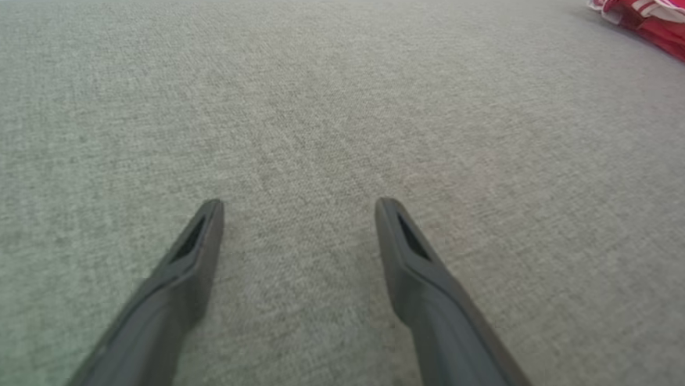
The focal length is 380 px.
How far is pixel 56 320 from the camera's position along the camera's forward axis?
0.07 metres

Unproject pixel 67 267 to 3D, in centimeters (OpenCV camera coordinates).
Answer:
(-6.3, 1.7, 7.8)

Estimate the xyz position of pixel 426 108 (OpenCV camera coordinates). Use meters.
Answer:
(0.035, -0.036, 0.167)

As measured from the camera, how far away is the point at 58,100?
0.12 meters

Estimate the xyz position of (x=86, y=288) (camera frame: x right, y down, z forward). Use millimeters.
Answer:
(-57, 21, 76)

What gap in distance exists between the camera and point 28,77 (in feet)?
0.41

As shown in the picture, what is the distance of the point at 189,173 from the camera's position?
0.11m

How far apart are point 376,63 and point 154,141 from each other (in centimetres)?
11.8

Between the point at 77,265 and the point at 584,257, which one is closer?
the point at 77,265

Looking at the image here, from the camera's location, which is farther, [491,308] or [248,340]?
[491,308]

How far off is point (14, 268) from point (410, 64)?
183 millimetres

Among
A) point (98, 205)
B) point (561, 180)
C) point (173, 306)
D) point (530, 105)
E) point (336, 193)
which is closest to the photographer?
point (173, 306)

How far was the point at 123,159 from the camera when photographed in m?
0.10

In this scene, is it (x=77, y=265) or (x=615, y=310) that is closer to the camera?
(x=77, y=265)

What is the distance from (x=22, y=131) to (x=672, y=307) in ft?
0.66

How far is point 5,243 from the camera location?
0.08m

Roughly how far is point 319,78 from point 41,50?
0.390 feet

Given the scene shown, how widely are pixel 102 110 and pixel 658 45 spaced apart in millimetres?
400

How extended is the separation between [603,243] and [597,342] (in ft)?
0.13

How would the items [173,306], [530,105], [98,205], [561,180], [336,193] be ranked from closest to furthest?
[173,306], [98,205], [336,193], [561,180], [530,105]

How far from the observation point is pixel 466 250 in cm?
11.1

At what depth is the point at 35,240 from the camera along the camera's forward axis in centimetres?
8.0

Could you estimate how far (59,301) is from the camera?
0.07 metres
